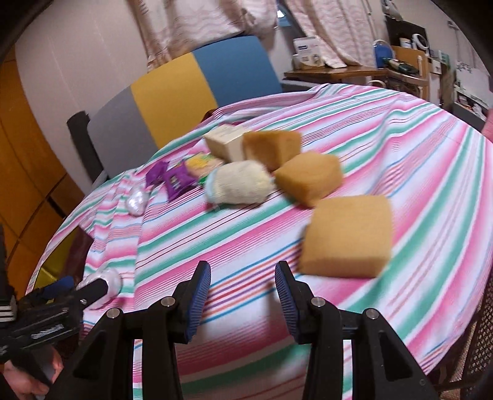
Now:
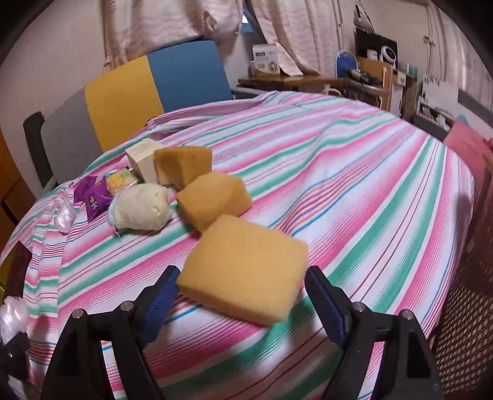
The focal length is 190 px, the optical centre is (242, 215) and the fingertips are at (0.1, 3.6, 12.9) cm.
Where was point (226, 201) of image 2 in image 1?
[328, 176]
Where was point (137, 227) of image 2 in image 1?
[239, 200]
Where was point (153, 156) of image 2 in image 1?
[242, 138]
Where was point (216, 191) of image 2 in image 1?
[318, 167]
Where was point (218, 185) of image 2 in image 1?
[319, 161]
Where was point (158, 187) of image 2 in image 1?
[260, 163]
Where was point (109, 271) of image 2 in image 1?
[210, 242]
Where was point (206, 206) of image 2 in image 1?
[315, 177]
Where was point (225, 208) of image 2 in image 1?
[326, 182]
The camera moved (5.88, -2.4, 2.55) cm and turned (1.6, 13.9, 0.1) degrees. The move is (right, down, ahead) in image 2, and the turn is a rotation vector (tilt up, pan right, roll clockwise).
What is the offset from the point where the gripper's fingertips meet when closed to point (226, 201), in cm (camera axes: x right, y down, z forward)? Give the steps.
Match in image 1: (328, 176)
Lens distortion: too large to triangulate
Depth ≈ 16.6 cm
Right of the camera = (x - centre x) * depth / focal length = (226 - 242) * 16.6 / 190 = -1.4 cm
Down from the camera = (y - centre y) * depth / focal length = (201 - 215) * 16.6 / 190 = -1.2 cm
From the fingertips = (right, down, depth) - fingertips = (-1.4, -1.2, 16.6) - (0.1, 3.6, 12.9) = (-1.5, -4.8, 3.7) cm
Between the fingers? no
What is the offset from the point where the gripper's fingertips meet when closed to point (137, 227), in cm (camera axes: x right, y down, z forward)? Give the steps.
Match in image 1: (239, 200)
Lens distortion: too large to triangulate
Depth ≈ 18.1 cm
Right of the camera ≈ -11.2 cm
Down from the camera ≈ 1.3 cm
From the fingertips = (right, down, depth) - fingertips = (-11.2, 1.3, 18.1) - (0.1, 3.6, 12.9) = (-11.3, -2.3, 5.2) cm
Between the fingers? no
